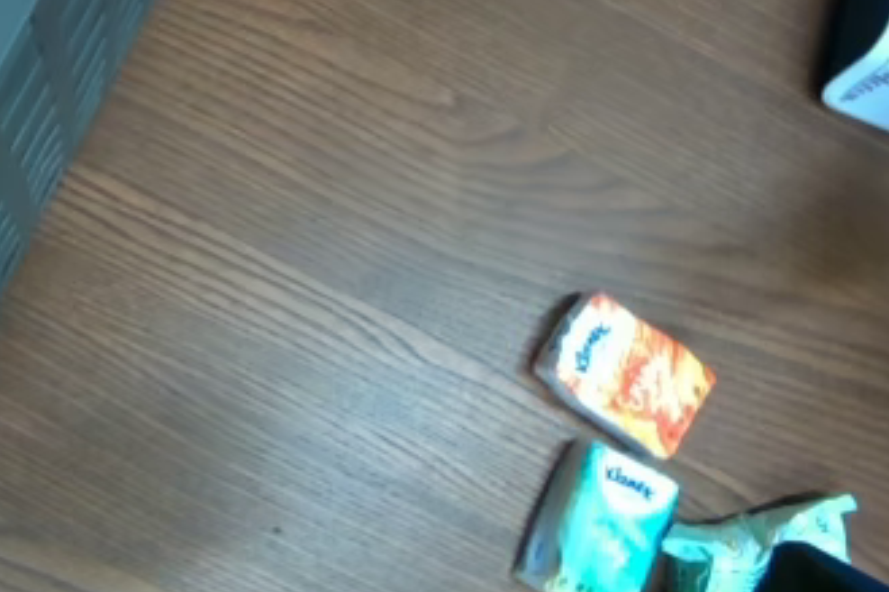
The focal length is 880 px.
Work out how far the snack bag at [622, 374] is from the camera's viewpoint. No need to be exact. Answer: approx. 0.42 metres
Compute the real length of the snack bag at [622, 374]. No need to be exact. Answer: approx. 0.08 metres
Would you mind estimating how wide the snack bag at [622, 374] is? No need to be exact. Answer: approx. 0.05 metres
